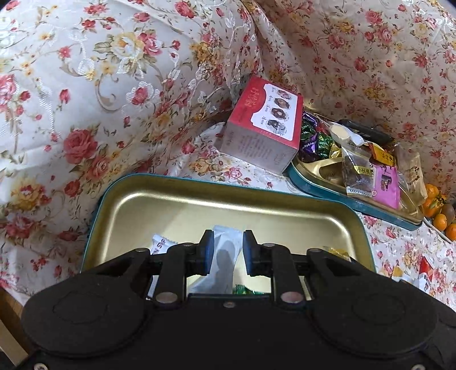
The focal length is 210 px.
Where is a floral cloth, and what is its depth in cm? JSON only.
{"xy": [110, 89], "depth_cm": 12.6}
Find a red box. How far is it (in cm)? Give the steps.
Location: (262, 135)
Edges: (232, 111), (299, 138)
Size in pixels = sqrt((299 - 232)^2 + (138 - 111)^2) = 72 px
Physical size: about 9.5 cm
Distance = focal length * physical size / size in pixels = 210 * 9.5 / 72 = 27.7 cm
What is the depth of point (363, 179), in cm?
26.2
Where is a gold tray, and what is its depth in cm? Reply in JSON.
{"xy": [140, 206], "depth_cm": 22.2}
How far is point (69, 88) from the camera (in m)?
0.10
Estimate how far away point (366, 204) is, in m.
0.27
